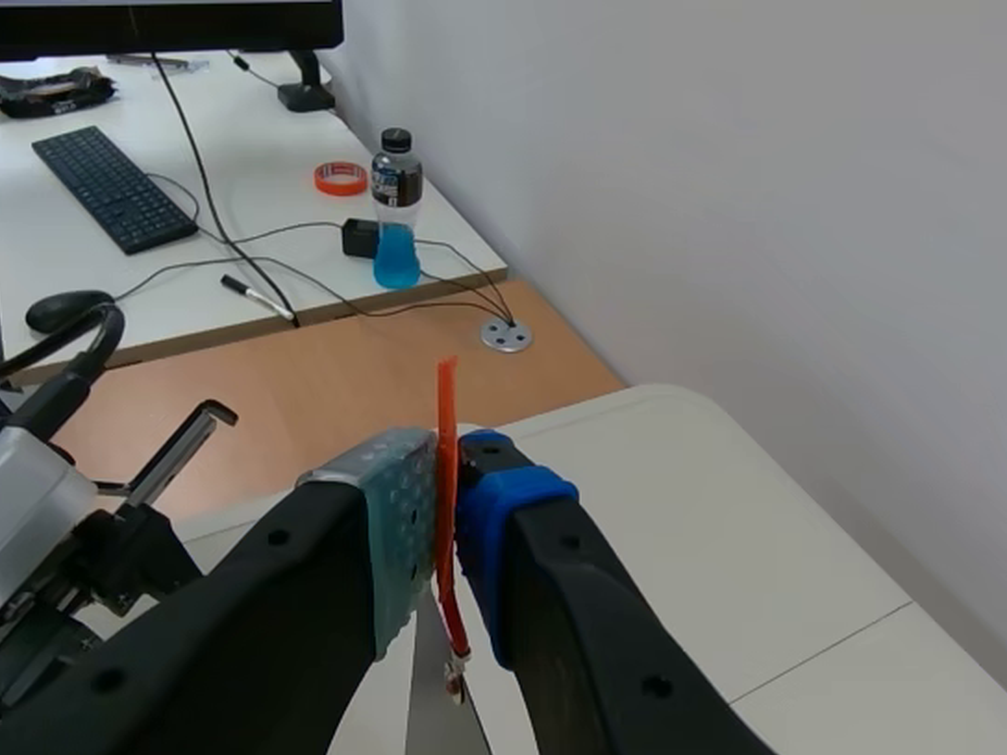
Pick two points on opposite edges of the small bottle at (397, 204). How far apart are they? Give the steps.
Real span ≈ 22.1 cm
Edge pixels: (397, 128), (397, 287)
Span in pixels = 287 - 128 = 159 px
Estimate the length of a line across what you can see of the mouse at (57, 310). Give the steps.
Real span ≈ 9.3 cm
Edge pixels: (28, 325), (97, 291)
Span in pixels = sqrt((97 - 28)^2 + (325 - 291)^2) = 77 px
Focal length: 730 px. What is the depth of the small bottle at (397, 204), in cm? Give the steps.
Depth = focal length * real span / span in pixels = 730 * 22.1 / 159 = 101.5 cm
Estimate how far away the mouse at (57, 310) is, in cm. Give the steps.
Depth = focal length * real span / span in pixels = 730 * 9.3 / 77 = 88.2 cm
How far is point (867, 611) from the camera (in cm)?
50.6
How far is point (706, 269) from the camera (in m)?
0.789
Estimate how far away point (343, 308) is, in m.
1.021
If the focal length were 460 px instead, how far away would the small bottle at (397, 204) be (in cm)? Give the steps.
Depth = focal length * real span / span in pixels = 460 * 22.1 / 159 = 63.9 cm
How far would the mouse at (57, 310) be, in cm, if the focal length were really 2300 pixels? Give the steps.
Depth = focal length * real span / span in pixels = 2300 * 9.3 / 77 = 277.8 cm
